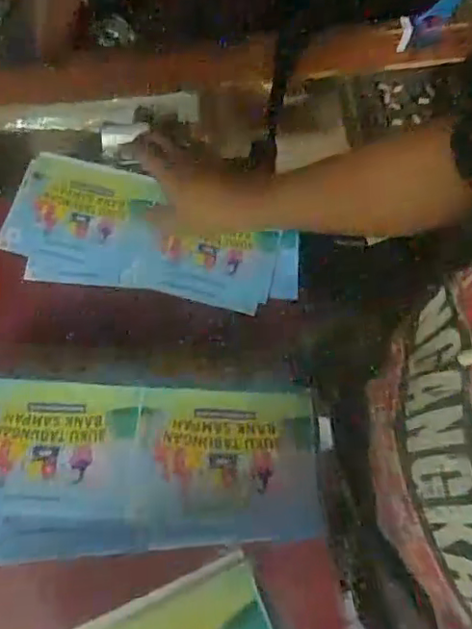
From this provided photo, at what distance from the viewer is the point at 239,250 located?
659 mm

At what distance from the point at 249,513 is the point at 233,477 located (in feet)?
0.09

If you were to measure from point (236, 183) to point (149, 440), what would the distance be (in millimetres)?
249

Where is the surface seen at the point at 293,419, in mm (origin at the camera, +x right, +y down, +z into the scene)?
(49, 86, 538)

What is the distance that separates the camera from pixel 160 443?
20.96 inches

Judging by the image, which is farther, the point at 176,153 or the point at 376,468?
the point at 176,153

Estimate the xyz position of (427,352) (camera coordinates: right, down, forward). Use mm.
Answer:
(123, 21, 391)

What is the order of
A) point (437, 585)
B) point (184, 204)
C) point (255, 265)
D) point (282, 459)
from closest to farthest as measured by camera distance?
point (437, 585)
point (282, 459)
point (184, 204)
point (255, 265)

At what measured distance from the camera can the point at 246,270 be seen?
0.65 m

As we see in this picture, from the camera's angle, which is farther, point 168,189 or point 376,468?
point 168,189

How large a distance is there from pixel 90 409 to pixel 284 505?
187mm

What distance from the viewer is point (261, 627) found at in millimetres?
391

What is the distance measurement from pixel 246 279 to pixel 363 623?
0.33 meters

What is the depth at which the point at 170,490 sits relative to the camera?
51.7cm

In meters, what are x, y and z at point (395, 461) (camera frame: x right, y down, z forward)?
(0.104, 0.092, 0.415)

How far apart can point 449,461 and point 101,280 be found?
0.42 meters

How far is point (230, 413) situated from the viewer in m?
0.54

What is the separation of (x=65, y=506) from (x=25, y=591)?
0.486 ft

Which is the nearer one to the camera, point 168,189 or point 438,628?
point 438,628

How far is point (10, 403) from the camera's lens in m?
0.55

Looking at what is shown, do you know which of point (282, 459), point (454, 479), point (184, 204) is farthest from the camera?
point (184, 204)

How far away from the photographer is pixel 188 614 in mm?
402

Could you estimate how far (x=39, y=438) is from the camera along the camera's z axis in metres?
0.54
